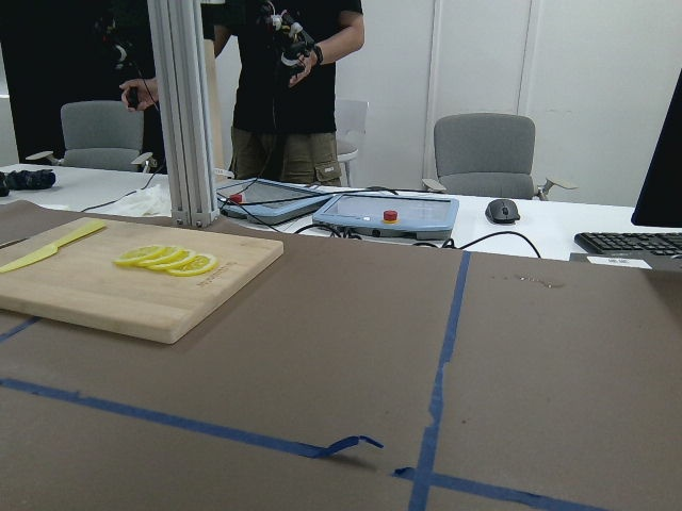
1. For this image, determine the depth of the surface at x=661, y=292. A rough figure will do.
~55 centimeters
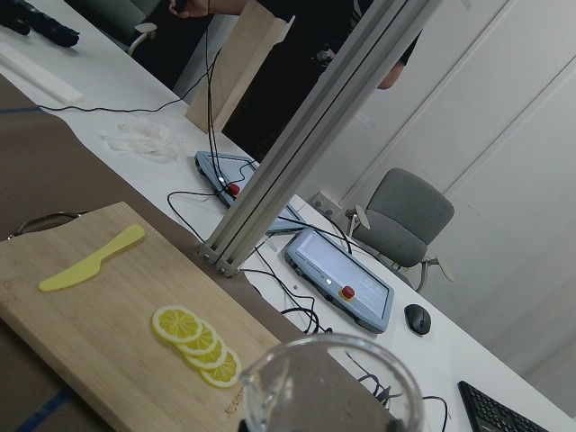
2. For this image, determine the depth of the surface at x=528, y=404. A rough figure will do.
~116 centimeters
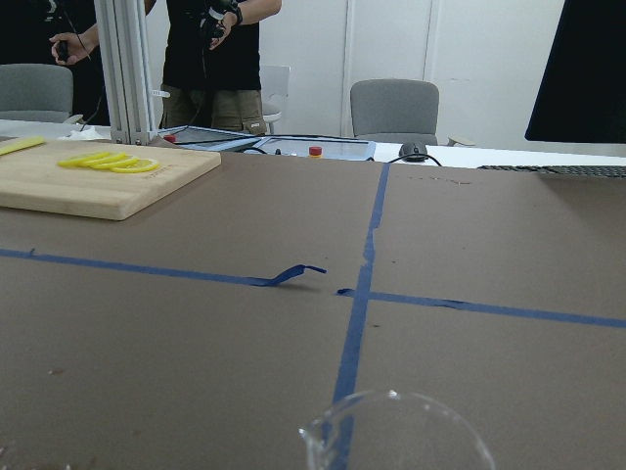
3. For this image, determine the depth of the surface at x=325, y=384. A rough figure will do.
~23 centimeters
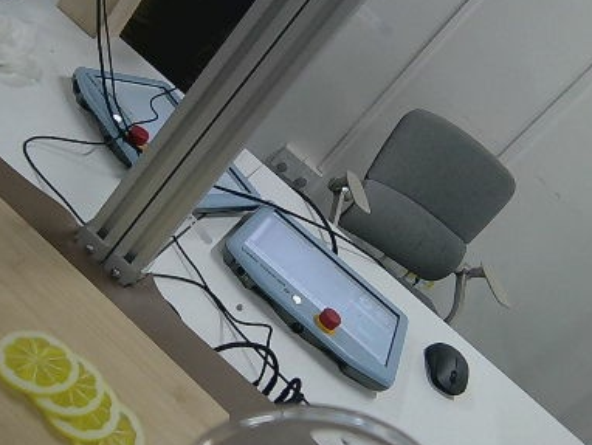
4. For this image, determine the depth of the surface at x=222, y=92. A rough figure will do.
~55 centimeters
